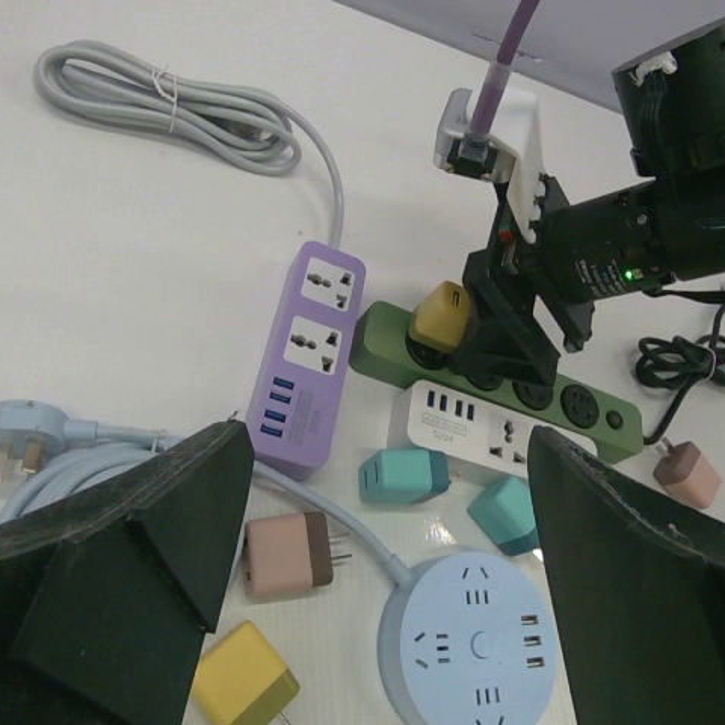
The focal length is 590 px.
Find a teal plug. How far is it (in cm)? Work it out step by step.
Pixel: (397, 475)
Opposite edges: (358, 476), (449, 476)
Size in pixels = 449 - 358 = 91 px
True size ~ 5.7 cm
Distance = focal length * true size / size in pixels = 590 * 5.7 / 91 = 37.0 cm
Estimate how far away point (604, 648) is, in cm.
9.0
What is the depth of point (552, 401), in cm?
44.9
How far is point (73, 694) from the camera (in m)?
0.074
